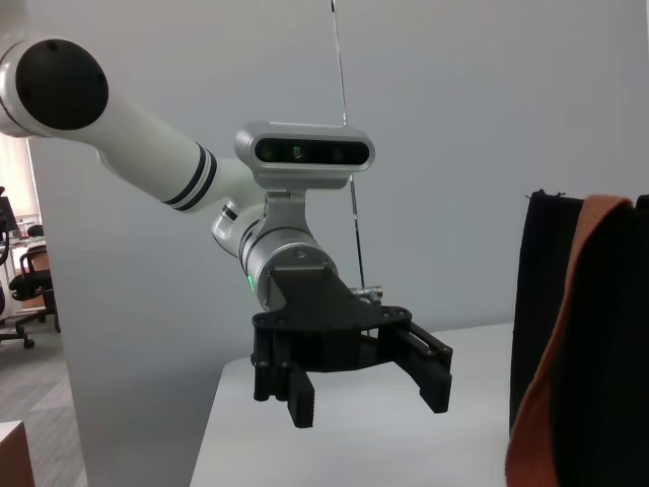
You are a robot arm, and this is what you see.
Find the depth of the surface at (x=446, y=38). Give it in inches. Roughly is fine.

31 in

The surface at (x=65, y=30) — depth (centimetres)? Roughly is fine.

76 cm

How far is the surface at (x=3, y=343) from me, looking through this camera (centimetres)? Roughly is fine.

430 cm

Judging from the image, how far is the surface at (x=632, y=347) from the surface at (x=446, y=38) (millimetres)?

620 mm

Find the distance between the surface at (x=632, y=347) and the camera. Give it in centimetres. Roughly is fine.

26 cm

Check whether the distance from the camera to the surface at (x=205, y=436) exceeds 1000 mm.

no

